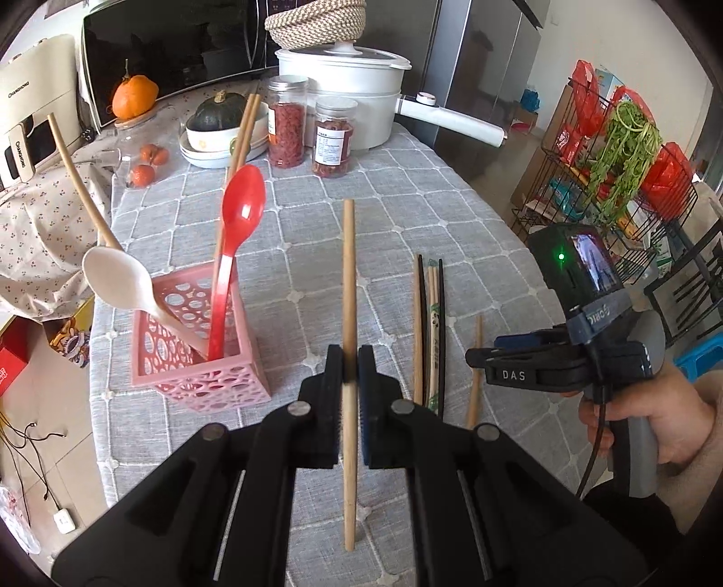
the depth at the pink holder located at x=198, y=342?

17.1 centimeters

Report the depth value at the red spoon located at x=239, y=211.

14.7 centimeters

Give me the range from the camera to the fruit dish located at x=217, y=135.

33.5 centimeters

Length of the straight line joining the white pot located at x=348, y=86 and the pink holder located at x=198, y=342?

38.5 centimeters

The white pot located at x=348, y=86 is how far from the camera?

33.4 centimeters

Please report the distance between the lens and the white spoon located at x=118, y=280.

12.2 centimeters

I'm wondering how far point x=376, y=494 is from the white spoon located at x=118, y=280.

23.3 centimeters

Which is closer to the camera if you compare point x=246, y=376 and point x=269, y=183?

point x=246, y=376

